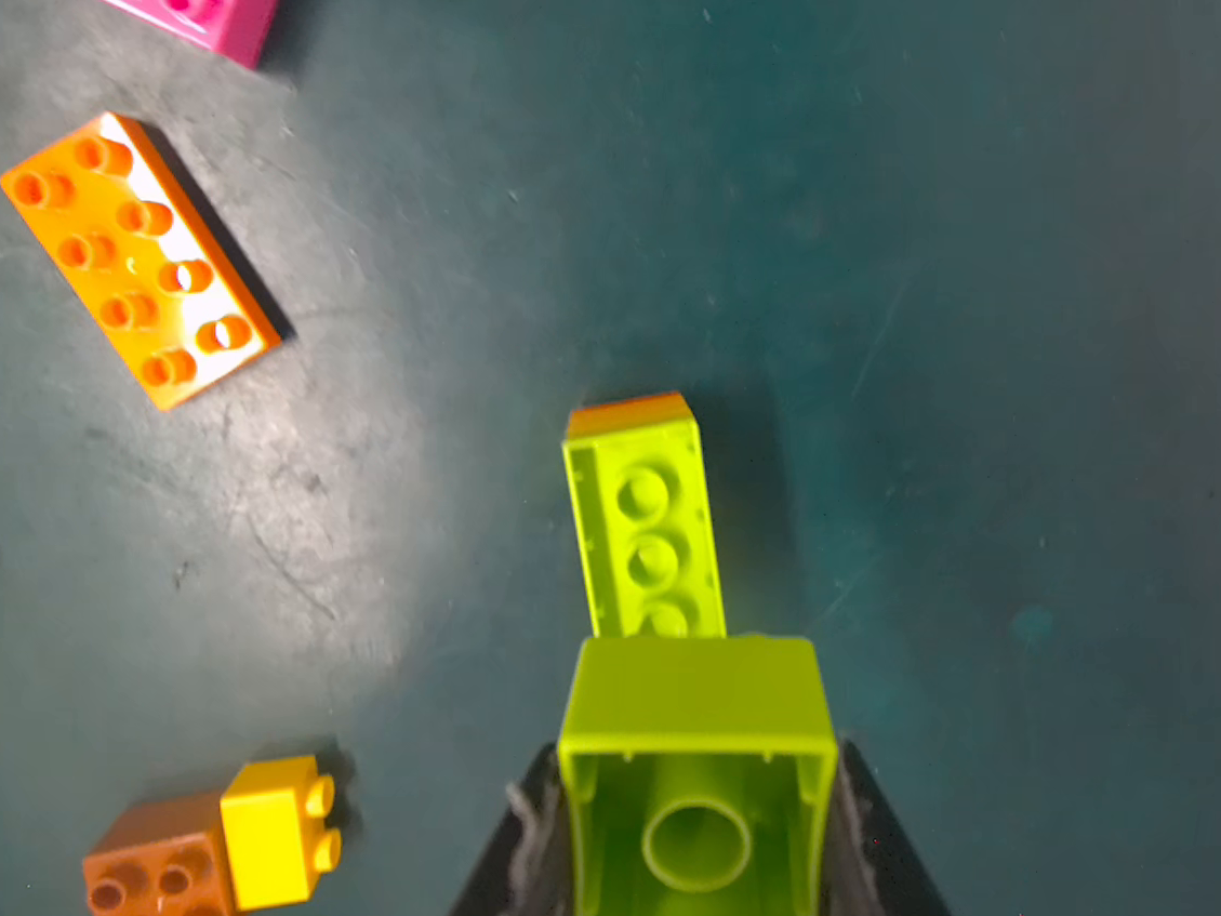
What's the minimum gripper opening that fits around the lego at column 94, row 190? Roughly is fine. Reply in plain English. Probably around 3 cm.
What's farther from the viewpoint: the lego at column 94, row 190 or the lime green brick at column 700, row 749? Reply in plain English. It would be the lego.
